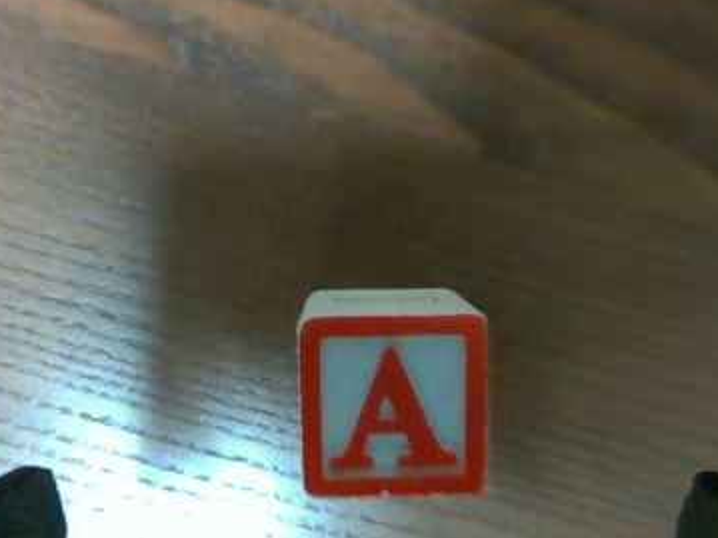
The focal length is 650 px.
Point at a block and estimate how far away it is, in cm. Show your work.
Pixel: (393, 343)
Opposite edges: (301, 392), (487, 392)
Size in the image = 487 − 301 = 186 px
Actual size ≈ 2.9 cm
Depth = focal length × actual size / size in the image = 650 × 2.9 / 186 = 10.1 cm
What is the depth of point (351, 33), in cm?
12.5
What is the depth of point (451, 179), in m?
0.13
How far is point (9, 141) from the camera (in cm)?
12.4
